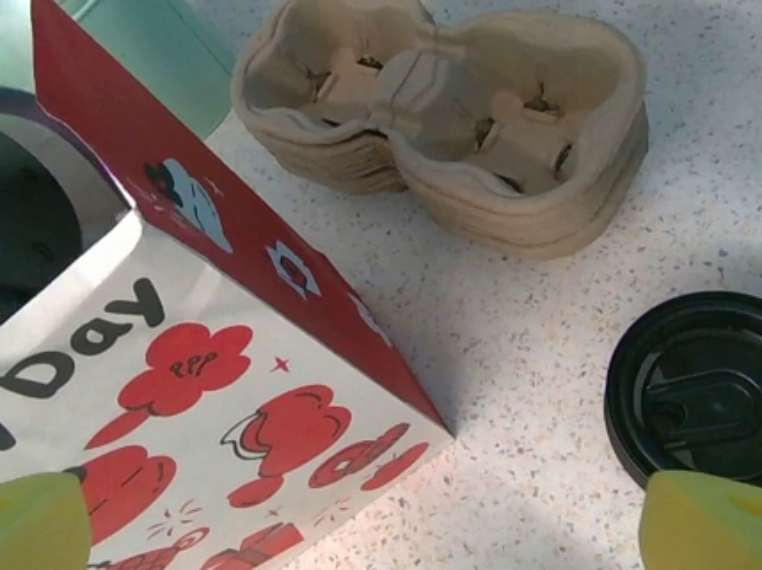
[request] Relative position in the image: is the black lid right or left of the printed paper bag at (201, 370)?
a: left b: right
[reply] b
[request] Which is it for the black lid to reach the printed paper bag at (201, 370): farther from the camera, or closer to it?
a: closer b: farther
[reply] a
